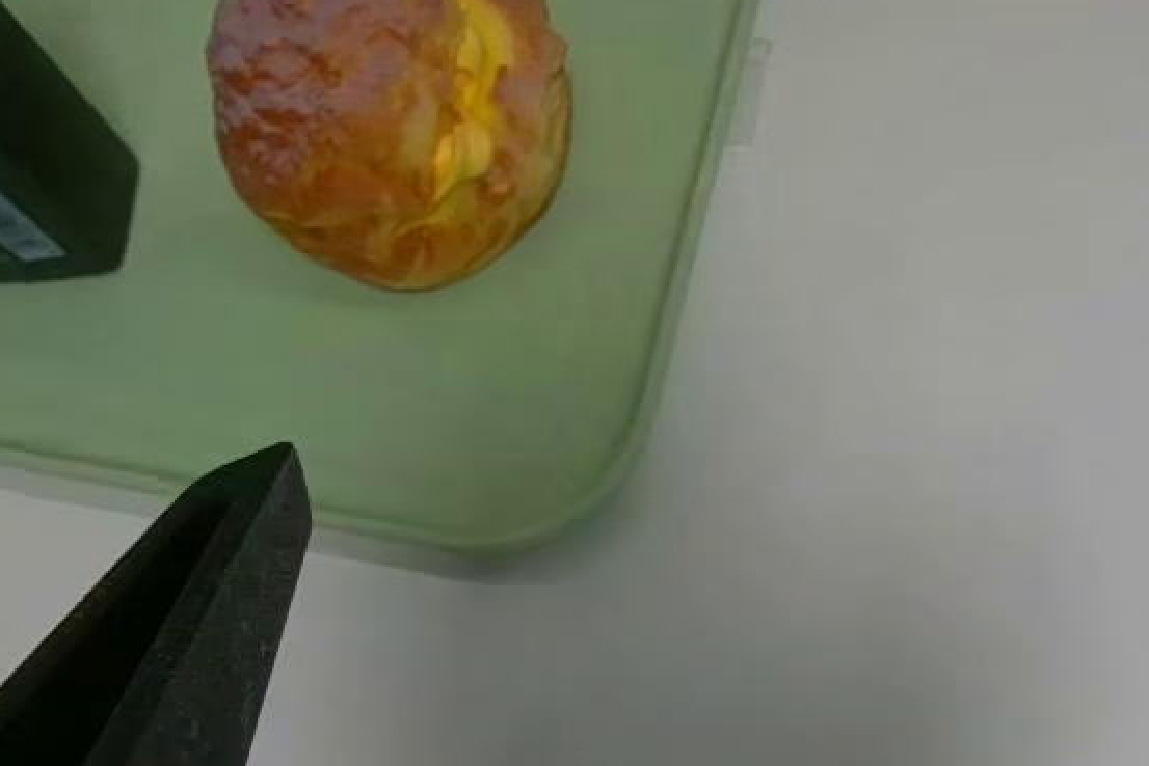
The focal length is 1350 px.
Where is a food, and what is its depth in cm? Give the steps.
Pixel: (389, 81)
Edge pixels: (216, 129), (569, 85)
Size in the image = sqrt((569 - 216)^2 + (129 - 85)^2) = 356 px
Physical size ≈ 7.4 cm
Distance = focal length * physical size / size in the image = 1350 * 7.4 / 356 = 28.1 cm
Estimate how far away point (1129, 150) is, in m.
0.296
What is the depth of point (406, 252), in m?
0.287
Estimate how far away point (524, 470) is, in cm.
29.1
